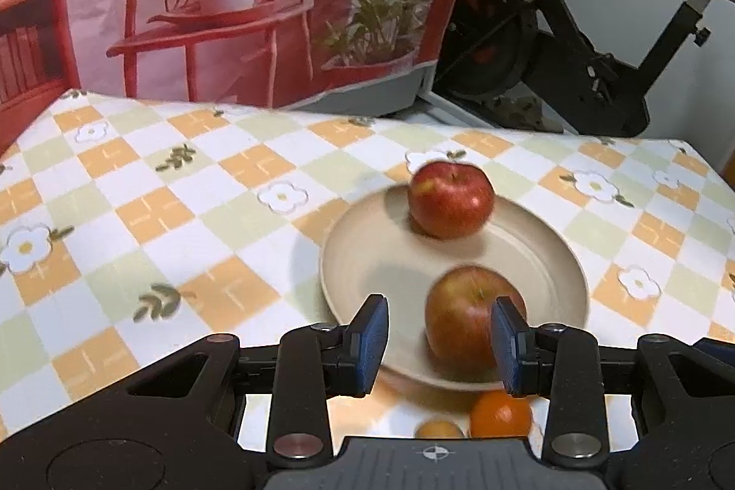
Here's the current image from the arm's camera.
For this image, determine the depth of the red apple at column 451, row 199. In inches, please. 13.7 inches
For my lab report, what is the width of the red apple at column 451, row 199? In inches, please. 2.6 inches
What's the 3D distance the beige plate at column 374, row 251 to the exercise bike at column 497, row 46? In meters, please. 1.159 meters
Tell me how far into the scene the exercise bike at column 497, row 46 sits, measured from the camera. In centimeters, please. 137.7 centimeters
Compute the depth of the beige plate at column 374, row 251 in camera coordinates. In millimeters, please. 354 millimeters
